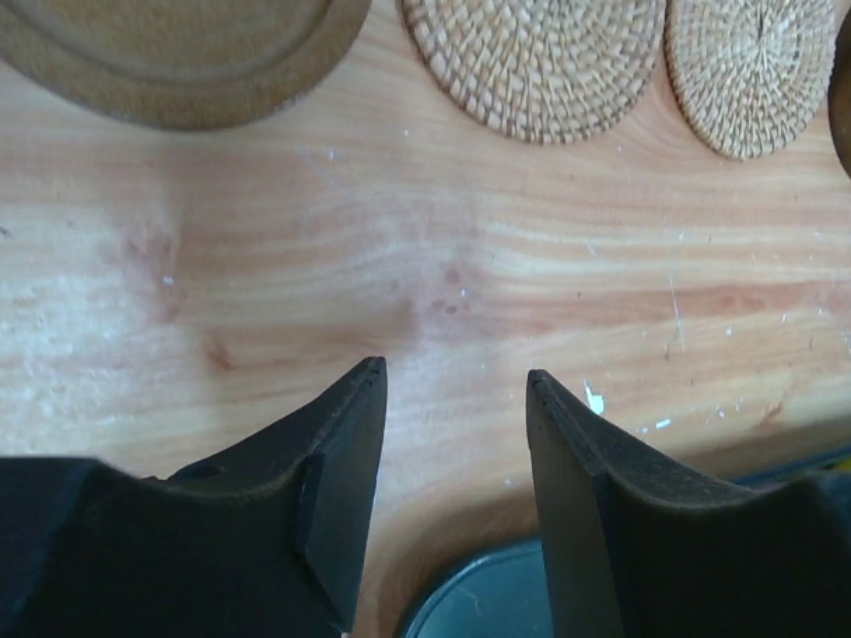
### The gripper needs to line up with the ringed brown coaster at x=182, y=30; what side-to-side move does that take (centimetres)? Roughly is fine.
7 to the left

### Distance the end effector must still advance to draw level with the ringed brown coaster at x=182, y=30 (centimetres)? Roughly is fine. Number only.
6

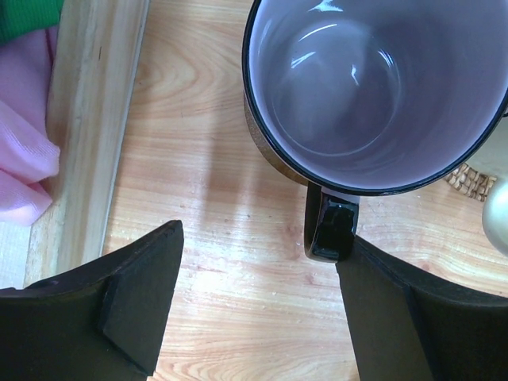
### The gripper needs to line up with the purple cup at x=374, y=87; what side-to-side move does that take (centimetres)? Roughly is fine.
7 to the right

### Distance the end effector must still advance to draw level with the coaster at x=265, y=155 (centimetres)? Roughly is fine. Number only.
6

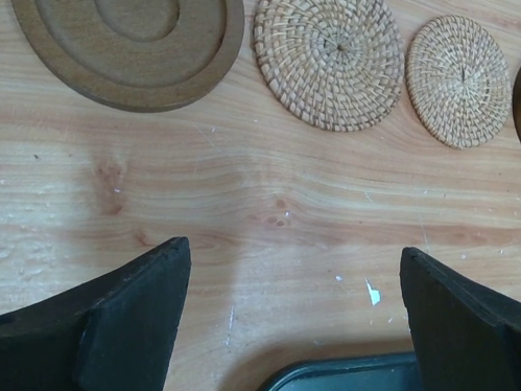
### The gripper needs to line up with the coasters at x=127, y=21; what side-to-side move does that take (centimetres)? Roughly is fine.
9 to the left

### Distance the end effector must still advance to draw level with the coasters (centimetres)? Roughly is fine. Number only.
12

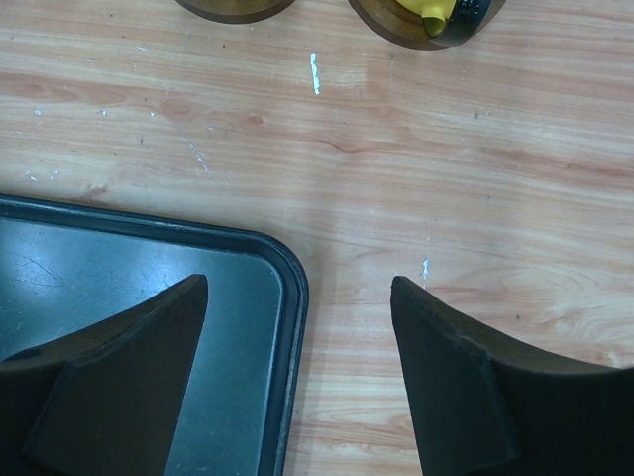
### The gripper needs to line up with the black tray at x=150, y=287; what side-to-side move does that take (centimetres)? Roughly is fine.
10 to the left

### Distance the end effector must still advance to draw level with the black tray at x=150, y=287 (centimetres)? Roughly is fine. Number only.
5

